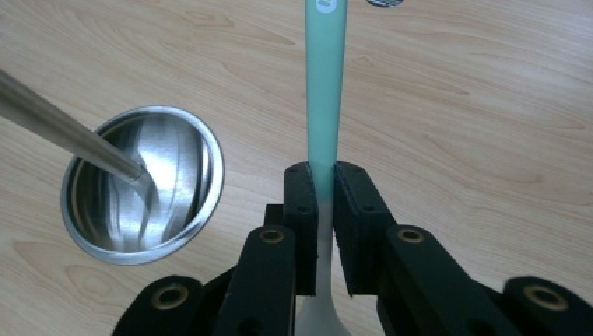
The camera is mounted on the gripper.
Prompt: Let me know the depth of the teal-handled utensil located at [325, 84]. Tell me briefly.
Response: The distance between the lens and the teal-handled utensil located at [325, 84] is 8.6cm.

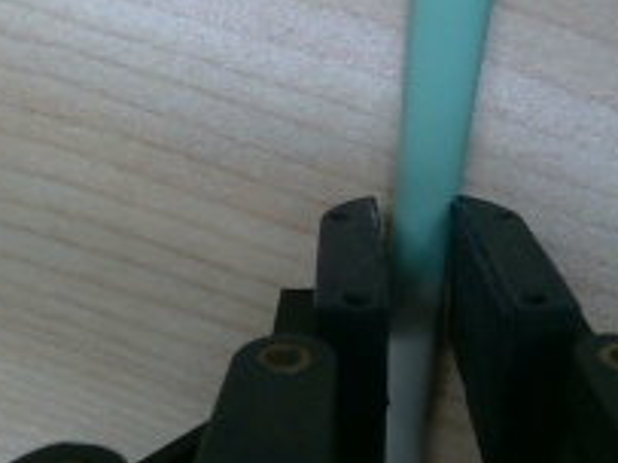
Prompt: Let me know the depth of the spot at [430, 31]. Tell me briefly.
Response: The distance between the lens and the spot at [430, 31] is 8.8cm.

